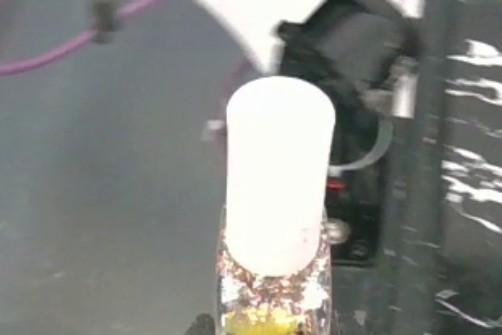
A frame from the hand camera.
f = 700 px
What distance separates the small bottle at <272, 243> from the camera? A rough figure will do. Use a full sentence.
Answer:
The picture puts the small bottle at <272, 243> at a depth of 11 centimetres.
distance from camera to the cap? A rough figure will do. Use a full sentence.
Answer:
The depth of the cap is 10 centimetres.
would the cap be more than 3 centimetres across
Answer yes or no.
Answer:
No
Distance of the small bottle at <272, 243> relative to the cap at <282, 115>? A rough figure will do. Use a full sentence.
Answer:
Measured in 3D, the distance from the cap at <282, 115> to the small bottle at <272, 243> is 2 centimetres.
